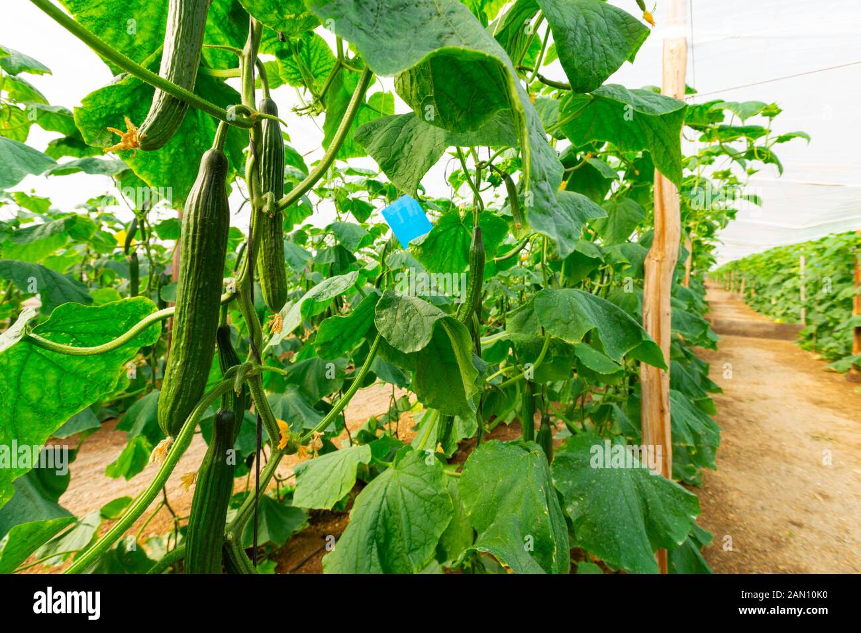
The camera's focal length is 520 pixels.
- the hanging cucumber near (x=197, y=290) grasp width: 4.5 cm
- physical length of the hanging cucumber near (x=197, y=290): 31.7 cm
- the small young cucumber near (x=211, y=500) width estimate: 3.9 cm
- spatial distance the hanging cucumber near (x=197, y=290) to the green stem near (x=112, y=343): 14.6 cm
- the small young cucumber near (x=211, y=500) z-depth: 57.1 cm
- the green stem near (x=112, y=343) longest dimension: 22.2 cm
